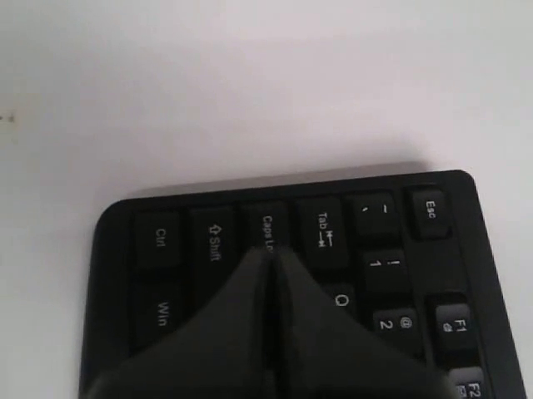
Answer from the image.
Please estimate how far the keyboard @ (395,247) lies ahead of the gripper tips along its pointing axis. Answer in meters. 0.023m.
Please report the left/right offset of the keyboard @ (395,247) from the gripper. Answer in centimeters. Right: 4.3cm.
